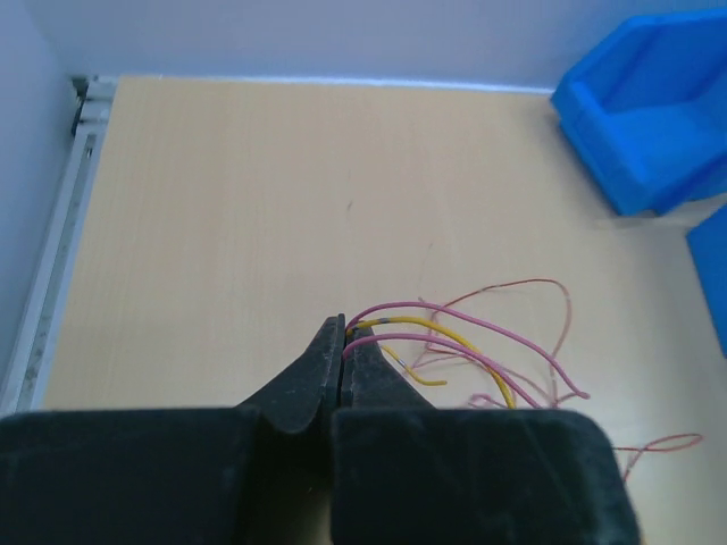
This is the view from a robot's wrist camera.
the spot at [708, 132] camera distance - 20 inches
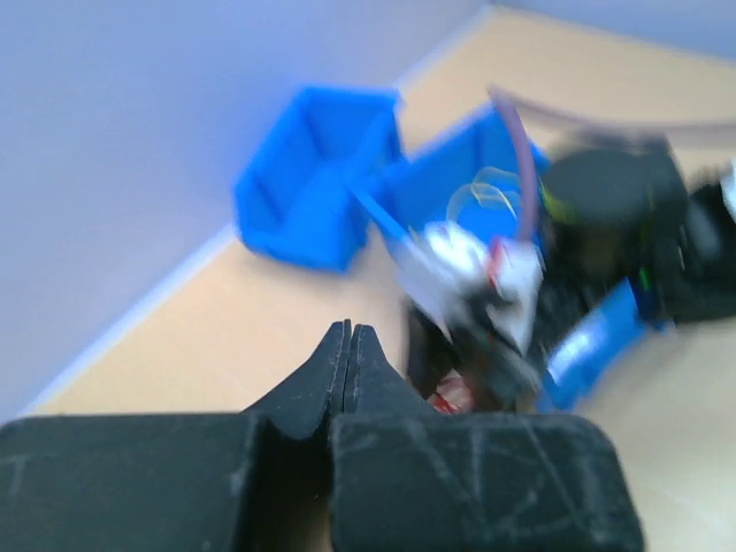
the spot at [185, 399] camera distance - 21 inches
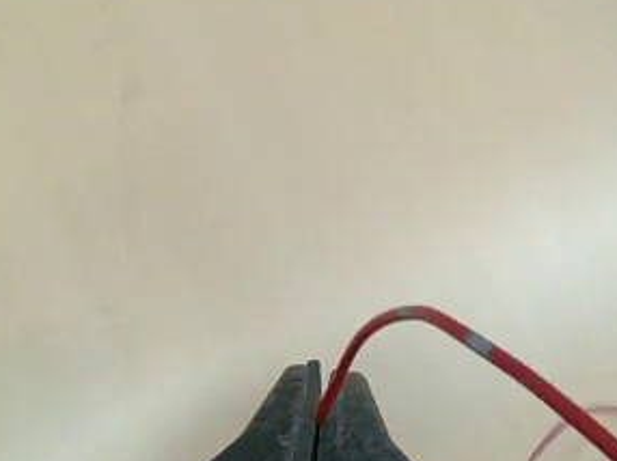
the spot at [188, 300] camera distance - 9 inches
